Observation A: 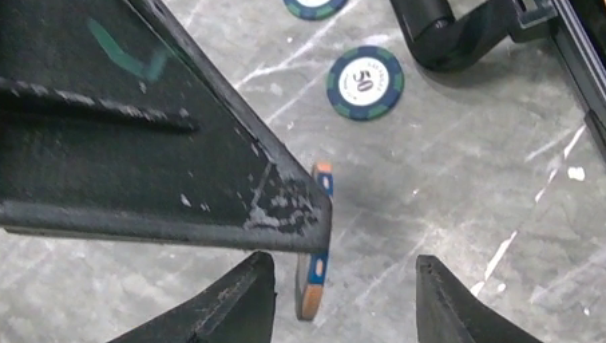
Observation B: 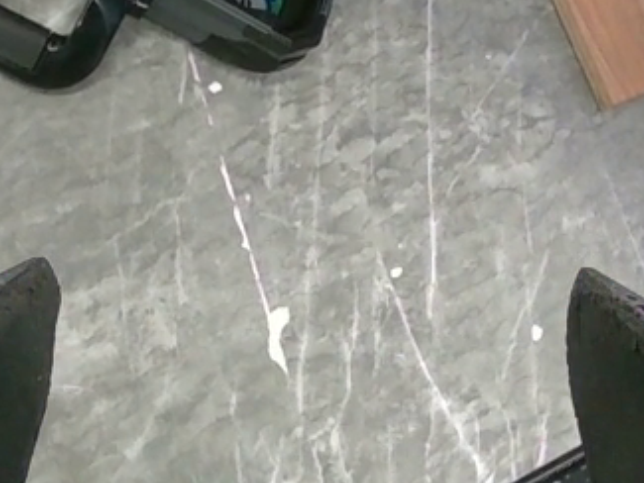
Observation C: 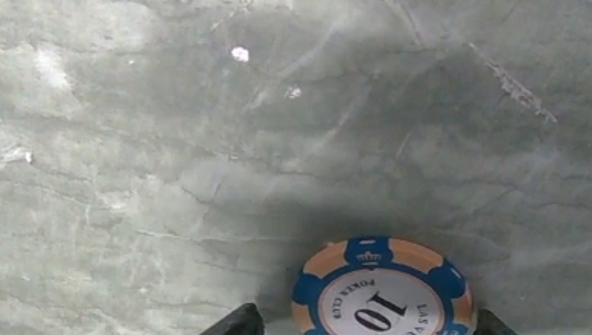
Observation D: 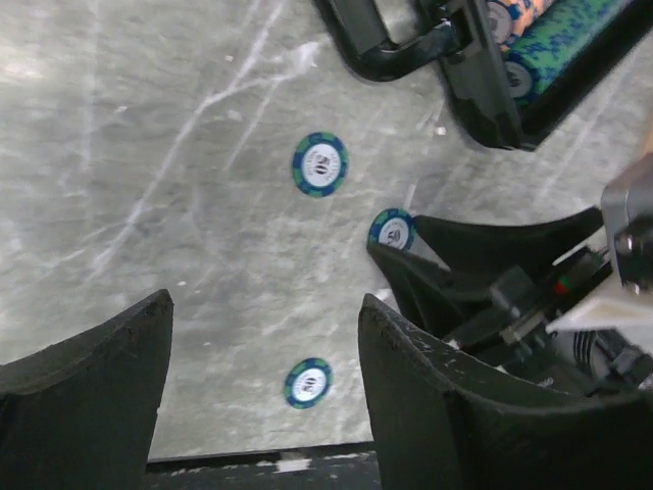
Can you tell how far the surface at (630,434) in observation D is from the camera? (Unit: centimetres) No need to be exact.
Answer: 4 cm
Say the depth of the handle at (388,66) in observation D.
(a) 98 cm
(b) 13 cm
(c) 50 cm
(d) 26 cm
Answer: (d)
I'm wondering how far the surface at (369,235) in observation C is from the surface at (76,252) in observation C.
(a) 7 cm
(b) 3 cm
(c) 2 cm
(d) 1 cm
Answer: (a)
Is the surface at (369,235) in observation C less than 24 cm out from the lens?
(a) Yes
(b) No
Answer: (a)
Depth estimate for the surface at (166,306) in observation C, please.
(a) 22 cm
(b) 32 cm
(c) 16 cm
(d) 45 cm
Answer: (c)
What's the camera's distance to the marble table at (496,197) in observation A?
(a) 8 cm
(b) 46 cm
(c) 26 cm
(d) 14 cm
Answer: (c)
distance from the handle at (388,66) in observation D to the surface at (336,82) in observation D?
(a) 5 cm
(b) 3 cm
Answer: (b)
